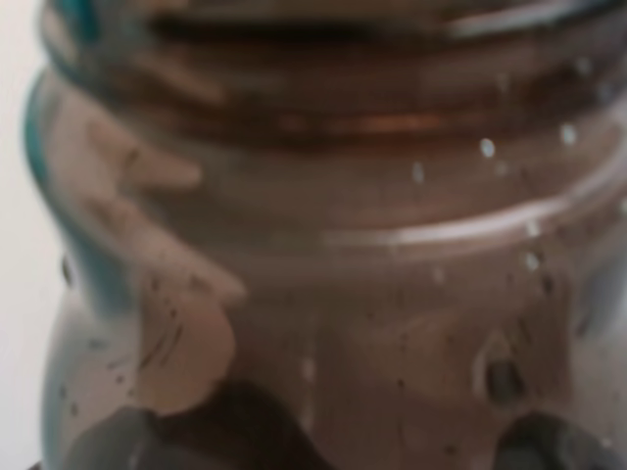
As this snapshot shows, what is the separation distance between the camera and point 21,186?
0.754 ft

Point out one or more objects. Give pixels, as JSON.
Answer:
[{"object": "smoky grey-brown bottle", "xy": [324, 245]}]

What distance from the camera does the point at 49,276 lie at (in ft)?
0.744

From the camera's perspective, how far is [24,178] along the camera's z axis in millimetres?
232

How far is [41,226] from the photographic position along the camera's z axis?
23.1 centimetres

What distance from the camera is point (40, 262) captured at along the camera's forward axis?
22.6cm
